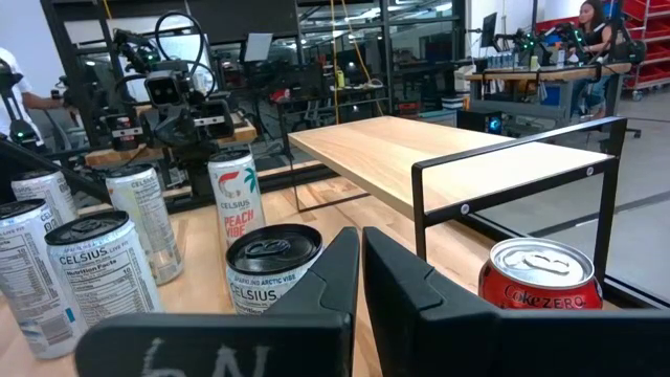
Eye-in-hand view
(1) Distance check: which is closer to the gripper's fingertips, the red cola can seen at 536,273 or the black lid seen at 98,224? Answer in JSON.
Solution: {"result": "red cola can"}
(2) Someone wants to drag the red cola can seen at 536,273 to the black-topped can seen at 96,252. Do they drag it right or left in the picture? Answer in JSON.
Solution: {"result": "left"}
